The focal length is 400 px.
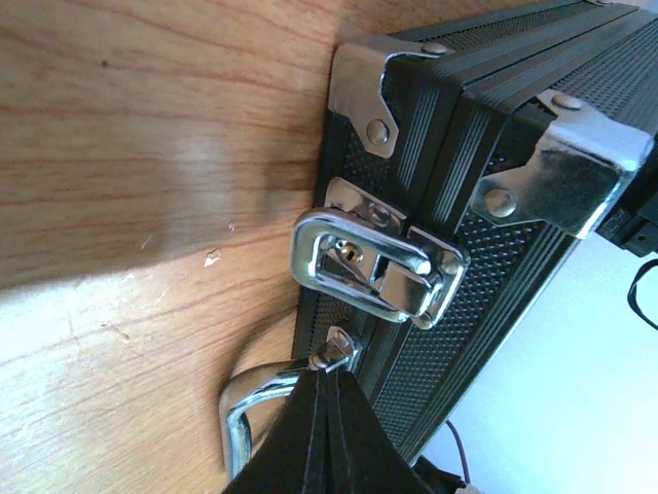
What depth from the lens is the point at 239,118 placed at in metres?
0.081

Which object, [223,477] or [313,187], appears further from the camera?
[223,477]

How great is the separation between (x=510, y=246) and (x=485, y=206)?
0.033ft

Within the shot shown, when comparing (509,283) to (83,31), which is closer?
(83,31)

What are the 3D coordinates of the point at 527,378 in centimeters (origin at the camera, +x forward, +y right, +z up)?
(70.0, 35.6, -22.6)

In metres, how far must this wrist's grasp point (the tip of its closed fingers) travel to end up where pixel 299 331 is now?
0.064

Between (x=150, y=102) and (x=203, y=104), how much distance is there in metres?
0.010

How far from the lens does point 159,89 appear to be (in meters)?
0.064

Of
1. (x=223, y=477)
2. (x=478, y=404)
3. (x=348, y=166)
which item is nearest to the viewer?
(x=348, y=166)

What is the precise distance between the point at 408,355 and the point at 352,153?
60 mm

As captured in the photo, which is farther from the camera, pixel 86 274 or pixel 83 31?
pixel 86 274

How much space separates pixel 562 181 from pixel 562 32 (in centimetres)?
8.7

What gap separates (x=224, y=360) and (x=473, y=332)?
77mm

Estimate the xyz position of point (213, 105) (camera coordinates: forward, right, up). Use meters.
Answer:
(0.074, -0.021, 0.027)

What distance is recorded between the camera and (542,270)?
8.1 centimetres

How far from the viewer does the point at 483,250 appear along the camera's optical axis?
0.283ft

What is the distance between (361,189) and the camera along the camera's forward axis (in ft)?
0.327

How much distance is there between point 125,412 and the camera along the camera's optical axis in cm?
10.3

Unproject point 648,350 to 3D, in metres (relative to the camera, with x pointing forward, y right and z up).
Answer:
(0.592, 0.481, -0.151)

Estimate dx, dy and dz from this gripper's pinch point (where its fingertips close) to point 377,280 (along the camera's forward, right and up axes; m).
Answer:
(0.006, 0.012, 0.027)

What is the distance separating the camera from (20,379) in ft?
0.239

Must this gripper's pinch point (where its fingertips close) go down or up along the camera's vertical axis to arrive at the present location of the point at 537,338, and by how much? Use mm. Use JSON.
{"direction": "down", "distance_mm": 116}

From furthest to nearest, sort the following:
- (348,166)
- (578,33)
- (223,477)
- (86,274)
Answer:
(223,477) → (578,33) → (348,166) → (86,274)

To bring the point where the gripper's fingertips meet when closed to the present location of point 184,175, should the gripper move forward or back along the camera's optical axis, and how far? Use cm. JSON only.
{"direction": "back", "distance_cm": 1.8}

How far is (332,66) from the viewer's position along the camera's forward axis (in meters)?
0.093

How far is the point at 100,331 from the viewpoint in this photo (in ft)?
0.269

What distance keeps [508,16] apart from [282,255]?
0.372 feet
